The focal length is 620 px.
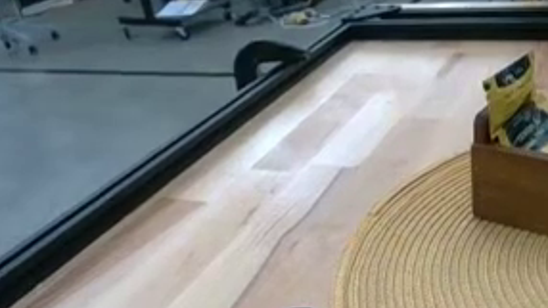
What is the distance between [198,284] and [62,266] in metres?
0.096

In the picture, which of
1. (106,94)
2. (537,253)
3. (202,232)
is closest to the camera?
(537,253)

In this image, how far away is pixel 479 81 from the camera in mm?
553

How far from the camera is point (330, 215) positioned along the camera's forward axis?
39.4cm

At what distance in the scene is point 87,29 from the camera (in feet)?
16.242

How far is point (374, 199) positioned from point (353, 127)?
0.405 feet

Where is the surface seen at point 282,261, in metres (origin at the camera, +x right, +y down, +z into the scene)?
(0.005, 0.062, 0.358)

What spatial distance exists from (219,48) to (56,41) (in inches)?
57.58

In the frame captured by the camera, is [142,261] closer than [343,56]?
Yes

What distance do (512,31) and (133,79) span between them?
10.547ft

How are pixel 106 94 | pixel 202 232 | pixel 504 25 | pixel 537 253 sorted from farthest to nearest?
pixel 106 94 > pixel 504 25 > pixel 202 232 > pixel 537 253

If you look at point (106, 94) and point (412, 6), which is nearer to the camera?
point (412, 6)

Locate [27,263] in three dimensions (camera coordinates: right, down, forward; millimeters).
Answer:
(-141, 65, 384)

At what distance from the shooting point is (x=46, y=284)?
385 mm

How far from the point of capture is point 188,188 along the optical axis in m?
0.468

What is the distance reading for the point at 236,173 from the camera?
18.63 inches

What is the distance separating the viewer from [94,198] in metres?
0.436

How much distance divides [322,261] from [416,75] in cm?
29.9

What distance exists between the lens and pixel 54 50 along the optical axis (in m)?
4.565

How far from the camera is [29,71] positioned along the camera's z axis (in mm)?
4234

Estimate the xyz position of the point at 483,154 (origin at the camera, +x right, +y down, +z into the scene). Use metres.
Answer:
(0.120, -0.001, 0.344)

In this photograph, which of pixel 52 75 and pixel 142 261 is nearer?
pixel 142 261

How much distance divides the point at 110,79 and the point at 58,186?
4.244 ft
